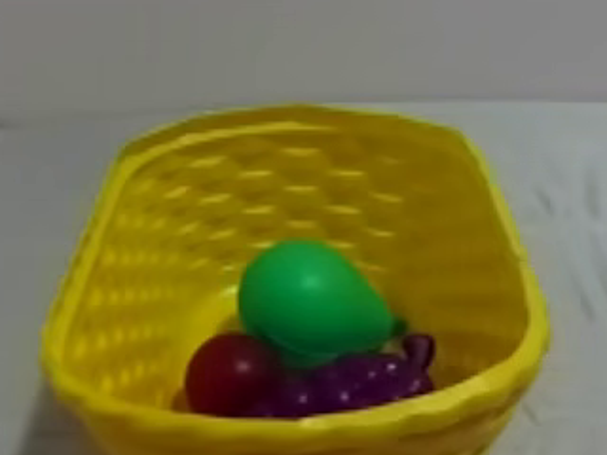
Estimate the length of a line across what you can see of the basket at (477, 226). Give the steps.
Real span ≈ 18.5 cm
Edge pixels: (46, 325), (549, 325)
Span in pixels = 549 - 46 = 503 px
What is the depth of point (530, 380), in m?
0.237
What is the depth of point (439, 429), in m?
0.222
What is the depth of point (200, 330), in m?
0.394
